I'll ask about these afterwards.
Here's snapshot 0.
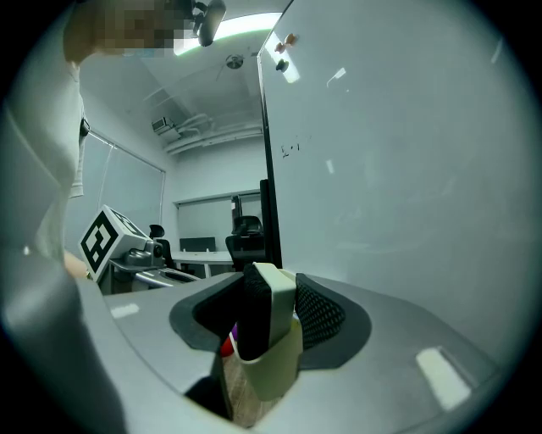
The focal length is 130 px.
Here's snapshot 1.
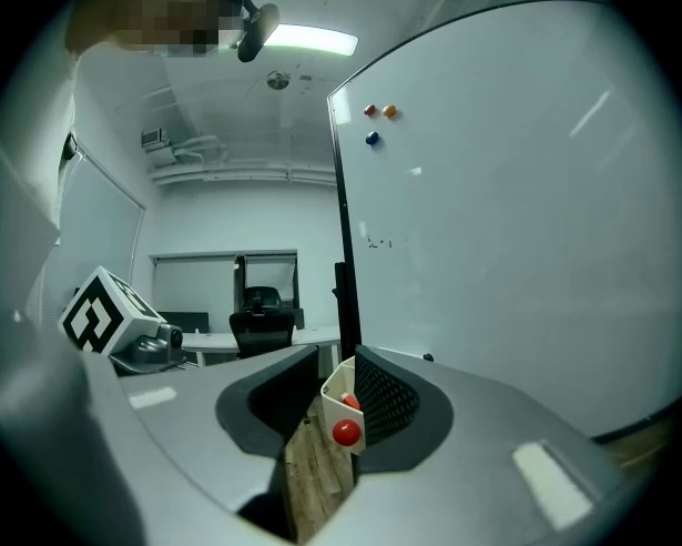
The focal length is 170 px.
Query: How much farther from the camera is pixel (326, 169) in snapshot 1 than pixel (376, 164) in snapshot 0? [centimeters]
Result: 201.4 cm
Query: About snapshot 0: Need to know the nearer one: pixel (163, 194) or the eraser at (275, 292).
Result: The eraser at (275, 292)
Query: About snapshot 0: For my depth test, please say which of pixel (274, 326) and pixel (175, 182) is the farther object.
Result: Pixel (175, 182)
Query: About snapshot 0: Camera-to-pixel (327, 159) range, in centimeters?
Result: 12.1 cm
